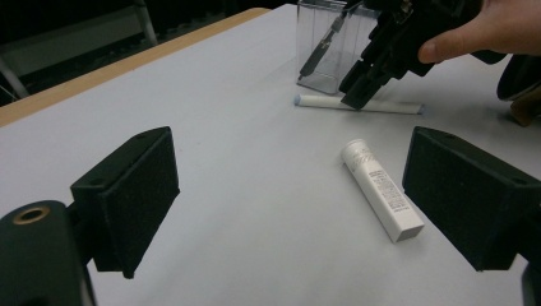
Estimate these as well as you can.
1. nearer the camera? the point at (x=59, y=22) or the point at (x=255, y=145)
It's the point at (x=255, y=145).
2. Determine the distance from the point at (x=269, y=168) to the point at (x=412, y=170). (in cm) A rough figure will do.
I get 17 centimetres.
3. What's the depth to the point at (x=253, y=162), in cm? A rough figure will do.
Close to 27 centimetres.
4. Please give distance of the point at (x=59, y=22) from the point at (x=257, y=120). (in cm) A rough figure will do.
Roughly 198 centimetres.
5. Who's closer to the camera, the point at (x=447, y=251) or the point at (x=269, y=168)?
The closer one is the point at (x=447, y=251).
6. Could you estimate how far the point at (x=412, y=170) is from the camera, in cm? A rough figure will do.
I'd say 10 centimetres.
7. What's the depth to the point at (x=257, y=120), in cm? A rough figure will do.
32 centimetres or so.
